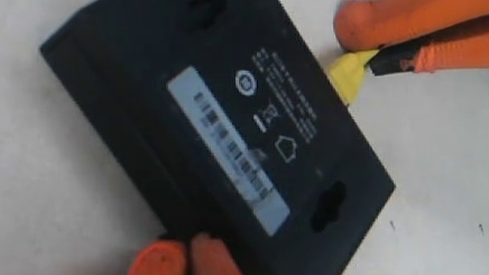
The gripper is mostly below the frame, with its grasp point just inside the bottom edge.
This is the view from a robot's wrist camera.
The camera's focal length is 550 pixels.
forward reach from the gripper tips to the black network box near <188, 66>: 0.013 metres
